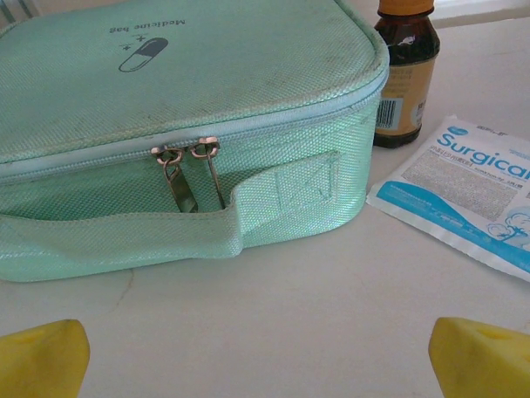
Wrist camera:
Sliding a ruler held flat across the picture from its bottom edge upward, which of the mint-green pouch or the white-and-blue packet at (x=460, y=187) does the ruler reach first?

The white-and-blue packet

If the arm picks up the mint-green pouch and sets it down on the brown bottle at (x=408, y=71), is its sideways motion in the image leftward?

No

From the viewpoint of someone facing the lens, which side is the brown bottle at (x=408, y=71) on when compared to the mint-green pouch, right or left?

Left

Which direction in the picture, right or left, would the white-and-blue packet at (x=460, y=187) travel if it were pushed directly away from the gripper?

Right

